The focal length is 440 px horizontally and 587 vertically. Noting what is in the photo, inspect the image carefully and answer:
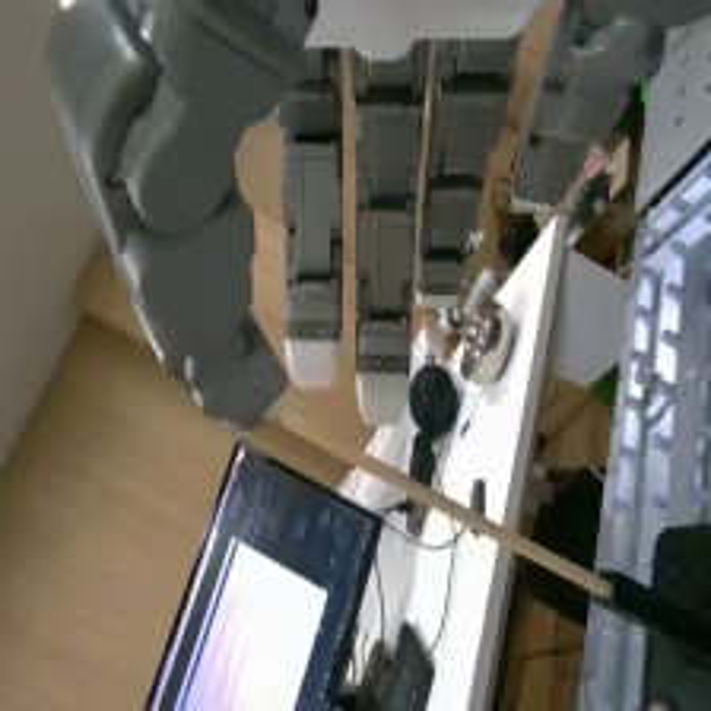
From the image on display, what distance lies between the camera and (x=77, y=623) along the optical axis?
2.258m

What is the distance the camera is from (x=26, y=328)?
225.9 cm

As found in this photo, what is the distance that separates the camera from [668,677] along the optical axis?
183 millimetres

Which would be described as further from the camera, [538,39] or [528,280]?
[538,39]

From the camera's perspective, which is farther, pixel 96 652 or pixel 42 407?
pixel 42 407

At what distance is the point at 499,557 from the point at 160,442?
244.0 cm

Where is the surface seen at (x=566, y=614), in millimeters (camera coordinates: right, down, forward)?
(375, 357, 785)

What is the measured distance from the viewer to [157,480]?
249.7 cm

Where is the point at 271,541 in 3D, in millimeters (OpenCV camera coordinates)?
(-175, 279, 858)

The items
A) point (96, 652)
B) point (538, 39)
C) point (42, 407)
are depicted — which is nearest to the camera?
point (96, 652)

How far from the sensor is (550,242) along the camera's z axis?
0.673m

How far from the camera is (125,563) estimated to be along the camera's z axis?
2.361 meters

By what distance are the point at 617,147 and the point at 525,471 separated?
6.014ft

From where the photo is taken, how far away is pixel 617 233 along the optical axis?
1.912 meters

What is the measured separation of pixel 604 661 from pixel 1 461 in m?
3.053

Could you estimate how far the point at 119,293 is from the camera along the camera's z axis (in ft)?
8.400

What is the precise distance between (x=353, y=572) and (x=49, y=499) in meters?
2.330
